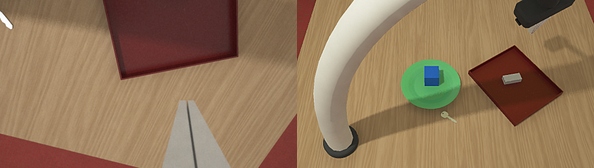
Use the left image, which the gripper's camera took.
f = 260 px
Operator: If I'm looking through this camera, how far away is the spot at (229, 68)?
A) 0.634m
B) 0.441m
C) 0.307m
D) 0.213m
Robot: B)
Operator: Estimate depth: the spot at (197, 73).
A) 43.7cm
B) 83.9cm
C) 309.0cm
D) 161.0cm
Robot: A)
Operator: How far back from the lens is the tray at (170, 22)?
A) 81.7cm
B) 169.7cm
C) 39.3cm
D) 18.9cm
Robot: C)
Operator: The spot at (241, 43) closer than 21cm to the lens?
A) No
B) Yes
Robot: A)
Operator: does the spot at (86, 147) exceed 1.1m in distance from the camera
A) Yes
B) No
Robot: B)
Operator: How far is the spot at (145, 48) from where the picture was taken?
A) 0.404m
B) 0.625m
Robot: A)
